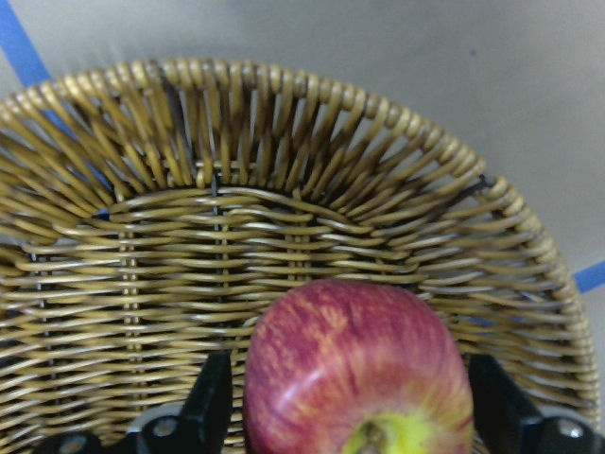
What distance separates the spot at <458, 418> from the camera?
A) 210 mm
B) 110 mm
B

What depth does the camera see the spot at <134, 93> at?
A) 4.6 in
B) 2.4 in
A

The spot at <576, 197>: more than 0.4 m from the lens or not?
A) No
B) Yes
A

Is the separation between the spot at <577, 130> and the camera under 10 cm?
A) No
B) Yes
A

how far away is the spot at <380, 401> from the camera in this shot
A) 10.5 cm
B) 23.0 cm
A

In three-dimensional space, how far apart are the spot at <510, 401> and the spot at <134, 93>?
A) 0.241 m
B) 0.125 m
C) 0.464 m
B

